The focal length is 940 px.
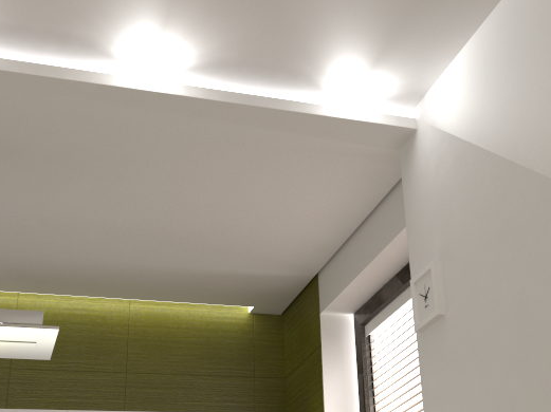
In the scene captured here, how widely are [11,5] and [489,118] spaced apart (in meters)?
1.41

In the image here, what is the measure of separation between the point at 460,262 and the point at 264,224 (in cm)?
127

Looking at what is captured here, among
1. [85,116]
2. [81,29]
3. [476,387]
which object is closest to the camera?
[476,387]

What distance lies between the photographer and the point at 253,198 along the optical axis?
3.70 metres

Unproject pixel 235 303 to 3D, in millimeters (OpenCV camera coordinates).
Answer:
(-198, 491, 4787)

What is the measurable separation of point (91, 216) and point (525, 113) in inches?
76.0

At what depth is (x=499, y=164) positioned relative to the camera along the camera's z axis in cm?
264

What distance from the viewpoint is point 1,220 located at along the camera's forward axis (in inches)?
151

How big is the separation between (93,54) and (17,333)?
88cm

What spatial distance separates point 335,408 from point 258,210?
1.04m

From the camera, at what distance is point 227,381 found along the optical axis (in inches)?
186

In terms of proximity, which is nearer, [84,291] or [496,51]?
[496,51]

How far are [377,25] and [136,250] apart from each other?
1.75 metres

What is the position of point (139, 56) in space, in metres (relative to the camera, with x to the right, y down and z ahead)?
(-0.42, -0.47, 2.97)

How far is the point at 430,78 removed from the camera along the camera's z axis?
3108 mm

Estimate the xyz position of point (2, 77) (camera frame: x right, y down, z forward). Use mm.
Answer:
(-817, -389, 2918)

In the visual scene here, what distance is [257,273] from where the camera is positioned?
4422 millimetres

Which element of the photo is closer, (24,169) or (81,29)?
(81,29)

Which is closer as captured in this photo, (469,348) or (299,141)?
(469,348)

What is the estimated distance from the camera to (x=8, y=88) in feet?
9.75

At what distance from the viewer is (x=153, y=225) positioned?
3909 millimetres

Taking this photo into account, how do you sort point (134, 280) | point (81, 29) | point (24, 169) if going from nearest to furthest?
1. point (81, 29)
2. point (24, 169)
3. point (134, 280)

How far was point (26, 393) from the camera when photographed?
445 centimetres
